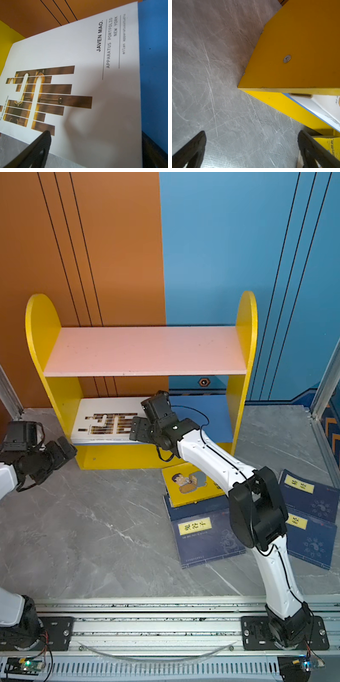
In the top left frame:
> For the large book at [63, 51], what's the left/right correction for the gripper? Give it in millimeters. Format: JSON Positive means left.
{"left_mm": 42}
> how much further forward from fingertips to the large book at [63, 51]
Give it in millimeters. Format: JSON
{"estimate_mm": 86}
